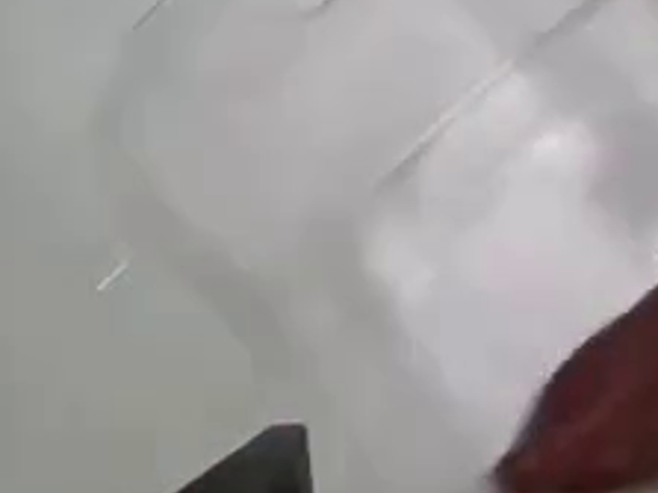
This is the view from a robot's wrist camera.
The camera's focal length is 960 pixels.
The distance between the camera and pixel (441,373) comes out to 28.9 cm.
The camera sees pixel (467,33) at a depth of 31.8 cm.
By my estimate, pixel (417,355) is 29.4 cm from the camera.
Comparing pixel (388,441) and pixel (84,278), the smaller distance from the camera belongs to pixel (388,441).
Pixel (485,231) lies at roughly 29.6 cm from the camera.
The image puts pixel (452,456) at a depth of 28.1 cm.
